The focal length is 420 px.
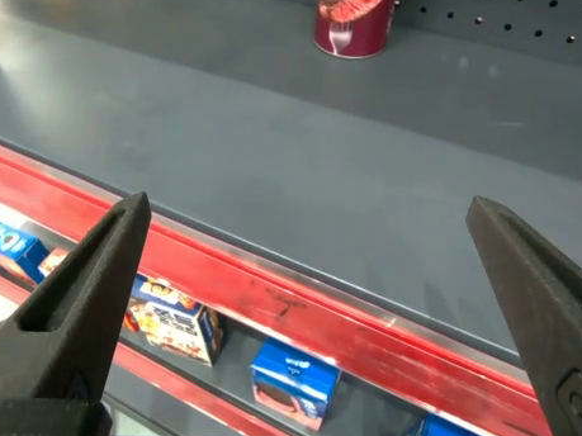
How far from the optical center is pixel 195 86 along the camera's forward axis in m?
0.34

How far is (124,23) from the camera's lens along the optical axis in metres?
0.39

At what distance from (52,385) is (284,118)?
0.886 feet

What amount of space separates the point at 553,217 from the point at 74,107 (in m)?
0.35

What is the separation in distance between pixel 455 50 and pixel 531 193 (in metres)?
0.17

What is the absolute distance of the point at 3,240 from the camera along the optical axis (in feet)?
1.90

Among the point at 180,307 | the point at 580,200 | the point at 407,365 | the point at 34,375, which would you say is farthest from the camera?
the point at 180,307

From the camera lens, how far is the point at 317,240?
24.7 cm

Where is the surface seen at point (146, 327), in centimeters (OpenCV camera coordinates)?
(-18.2, 13.9, 52.0)

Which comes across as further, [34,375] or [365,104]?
[365,104]

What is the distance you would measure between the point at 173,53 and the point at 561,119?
0.32 metres

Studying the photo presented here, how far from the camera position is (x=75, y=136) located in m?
0.30

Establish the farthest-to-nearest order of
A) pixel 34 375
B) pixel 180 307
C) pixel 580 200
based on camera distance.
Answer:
pixel 180 307 → pixel 580 200 → pixel 34 375

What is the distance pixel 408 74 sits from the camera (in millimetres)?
348

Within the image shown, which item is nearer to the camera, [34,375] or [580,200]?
[34,375]

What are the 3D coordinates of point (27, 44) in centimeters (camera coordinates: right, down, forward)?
(-24.0, -15.8, 37.3)

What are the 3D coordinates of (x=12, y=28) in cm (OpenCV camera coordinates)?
(-26.6, -18.1, 39.0)

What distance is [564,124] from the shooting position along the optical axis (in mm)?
315

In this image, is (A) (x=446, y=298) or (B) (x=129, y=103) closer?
(A) (x=446, y=298)

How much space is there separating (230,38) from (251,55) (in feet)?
0.11

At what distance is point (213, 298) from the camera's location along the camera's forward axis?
24.4cm

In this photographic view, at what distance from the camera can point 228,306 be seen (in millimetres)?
240

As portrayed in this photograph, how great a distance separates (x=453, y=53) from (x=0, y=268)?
675 millimetres
